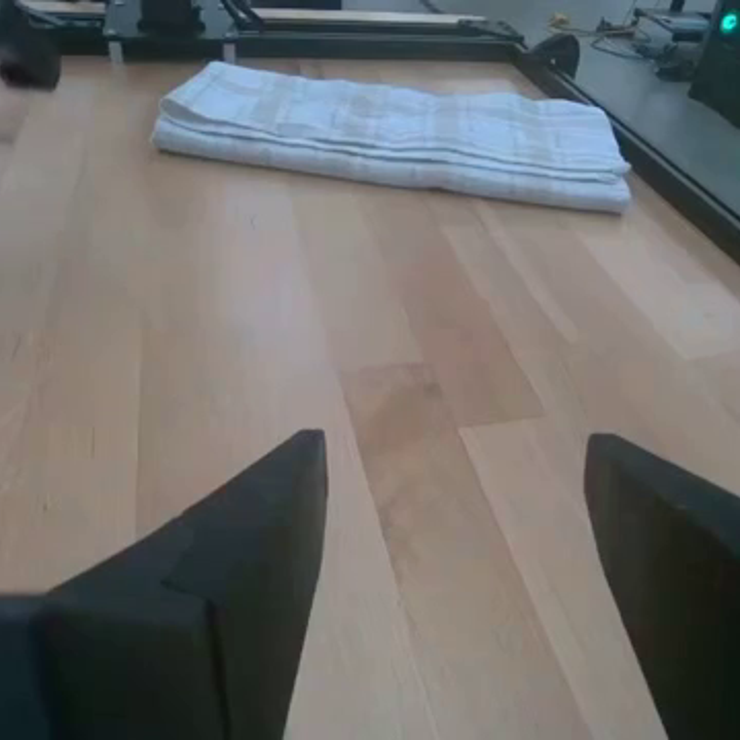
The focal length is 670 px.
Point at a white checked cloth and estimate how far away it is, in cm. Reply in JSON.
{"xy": [498, 144], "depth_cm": 50.8}
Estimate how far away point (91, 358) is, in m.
0.317
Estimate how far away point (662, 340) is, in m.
0.371
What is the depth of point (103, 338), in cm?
32.9
